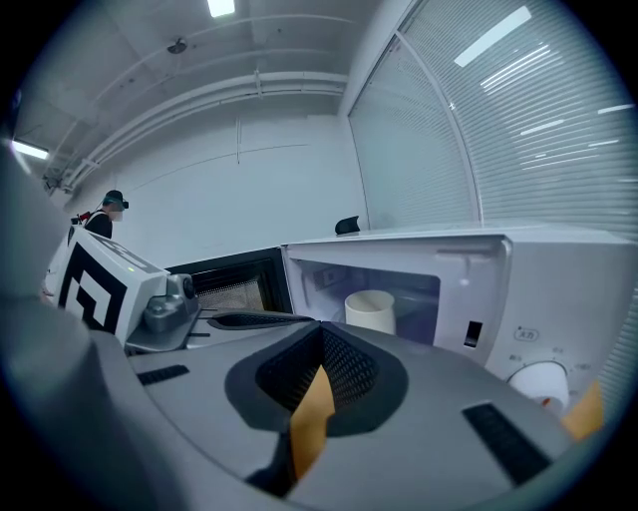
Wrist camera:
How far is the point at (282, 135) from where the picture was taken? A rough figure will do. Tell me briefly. Along the camera's viewing axis, the point at (282, 135) is 66in out.
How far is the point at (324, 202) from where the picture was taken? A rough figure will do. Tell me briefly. Along the camera's viewing axis, the point at (324, 202) is 71in out.
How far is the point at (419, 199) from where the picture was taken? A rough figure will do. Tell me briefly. Along the camera's viewing axis, the point at (419, 199) is 36in out.
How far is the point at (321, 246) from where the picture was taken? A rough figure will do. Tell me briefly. Along the camera's viewing axis, the point at (321, 246) is 8in out.
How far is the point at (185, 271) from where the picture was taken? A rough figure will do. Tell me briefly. Along the camera's viewing axis, the point at (185, 271) is 9in out.
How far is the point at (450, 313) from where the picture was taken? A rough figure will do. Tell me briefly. Along the camera's viewing axis, the point at (450, 313) is 4in out.
